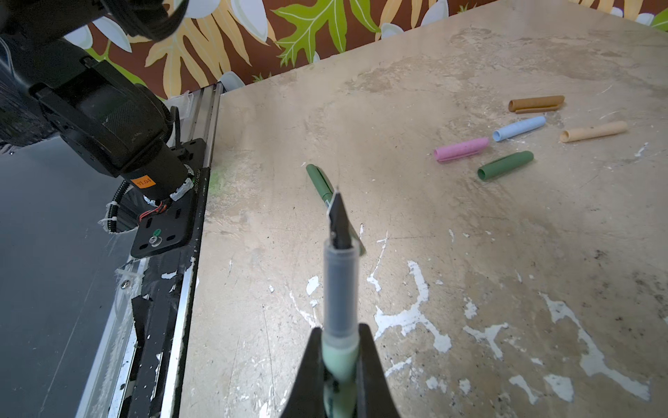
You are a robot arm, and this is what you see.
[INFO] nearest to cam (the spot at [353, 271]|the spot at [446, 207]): the spot at [353, 271]
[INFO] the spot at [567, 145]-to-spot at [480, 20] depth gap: 20 centimeters
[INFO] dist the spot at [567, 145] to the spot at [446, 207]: 16 centimeters
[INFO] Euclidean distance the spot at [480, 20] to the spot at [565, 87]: 25 centimeters
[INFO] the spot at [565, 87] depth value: 32 centimeters
